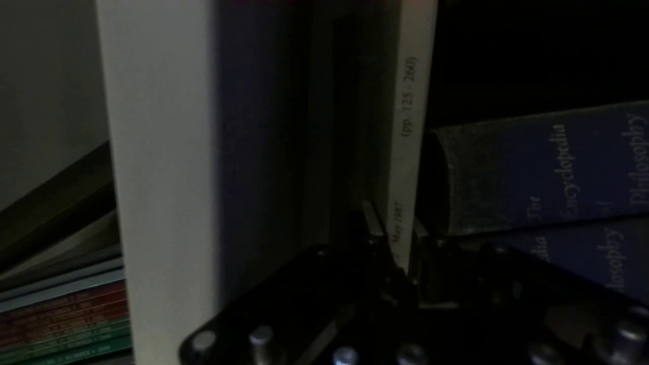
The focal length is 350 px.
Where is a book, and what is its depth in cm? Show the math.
Position in the image: (541, 169)
Edge pixels: (527, 115), (541, 224)
Size in the image = sqrt((541 - 527)^2 + (224 - 115)^2) = 110 px
Real size ≈ 4.6 cm
Distance = focal length * real size / size in the image = 350 * 4.6 / 110 = 14.6 cm
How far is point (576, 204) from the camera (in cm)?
14.2
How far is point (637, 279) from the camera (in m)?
0.148
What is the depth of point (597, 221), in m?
0.149
